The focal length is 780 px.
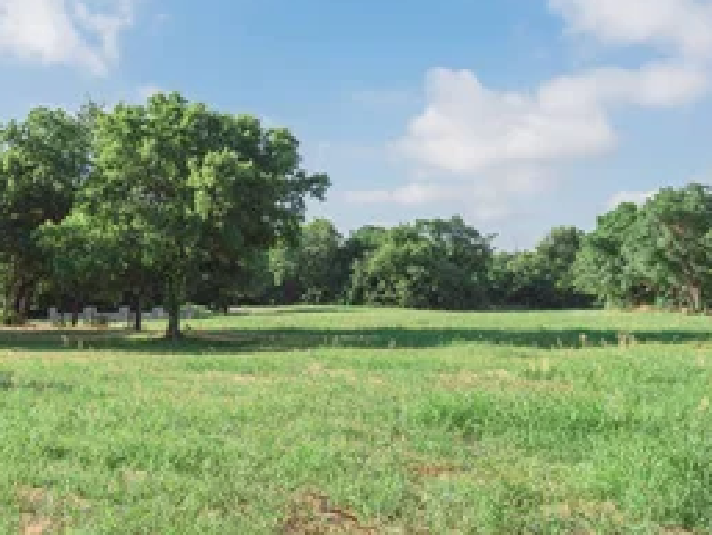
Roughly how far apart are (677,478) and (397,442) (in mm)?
3135

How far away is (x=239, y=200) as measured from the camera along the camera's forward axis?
93.4ft

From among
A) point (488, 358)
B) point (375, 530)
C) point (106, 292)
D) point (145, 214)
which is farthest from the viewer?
point (106, 292)

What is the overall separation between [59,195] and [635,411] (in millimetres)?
29907

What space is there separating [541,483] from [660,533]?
4.53 ft

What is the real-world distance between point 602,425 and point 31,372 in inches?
468

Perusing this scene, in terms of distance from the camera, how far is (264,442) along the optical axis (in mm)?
9271

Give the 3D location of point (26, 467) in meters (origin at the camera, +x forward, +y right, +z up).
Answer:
(7.87, -3.37, -2.02)

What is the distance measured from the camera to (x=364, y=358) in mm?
20491

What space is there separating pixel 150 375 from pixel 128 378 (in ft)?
2.69

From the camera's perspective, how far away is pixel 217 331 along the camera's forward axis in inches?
1542

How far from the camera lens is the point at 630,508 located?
6878 millimetres

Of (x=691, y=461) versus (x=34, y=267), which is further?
(x=34, y=267)

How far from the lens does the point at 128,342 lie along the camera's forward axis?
30.5 metres

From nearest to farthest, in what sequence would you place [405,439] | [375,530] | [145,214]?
[375,530]
[405,439]
[145,214]

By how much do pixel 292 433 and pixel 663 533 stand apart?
4614 millimetres

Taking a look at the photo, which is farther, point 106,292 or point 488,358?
point 106,292

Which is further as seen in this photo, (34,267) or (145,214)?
(34,267)

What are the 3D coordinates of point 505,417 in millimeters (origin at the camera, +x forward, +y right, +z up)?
(10700, 1931, -1950)

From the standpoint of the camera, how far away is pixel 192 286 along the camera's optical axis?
32.3 meters

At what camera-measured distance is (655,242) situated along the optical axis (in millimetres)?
77420

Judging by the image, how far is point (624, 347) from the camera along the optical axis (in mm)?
24233

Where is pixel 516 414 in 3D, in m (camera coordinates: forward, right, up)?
(10.83, 2.10, -1.93)
